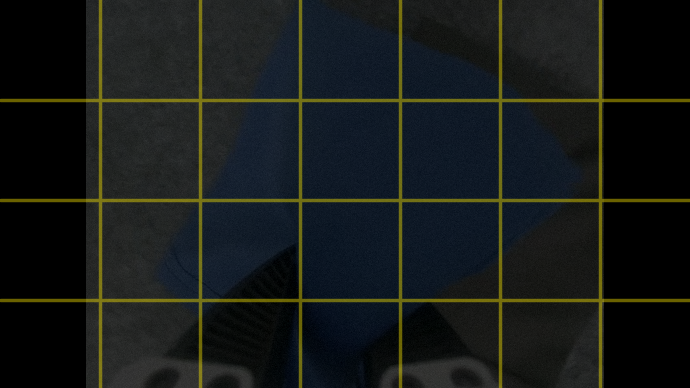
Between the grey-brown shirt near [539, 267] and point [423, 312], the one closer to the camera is point [423, 312].
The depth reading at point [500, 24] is 184 mm.
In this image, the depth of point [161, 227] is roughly 203 mm.
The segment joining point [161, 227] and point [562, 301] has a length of 220 mm.
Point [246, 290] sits 102 mm from the camera.
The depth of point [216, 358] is 80 mm.
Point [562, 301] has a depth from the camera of 192 mm.
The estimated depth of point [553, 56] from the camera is 187 mm.
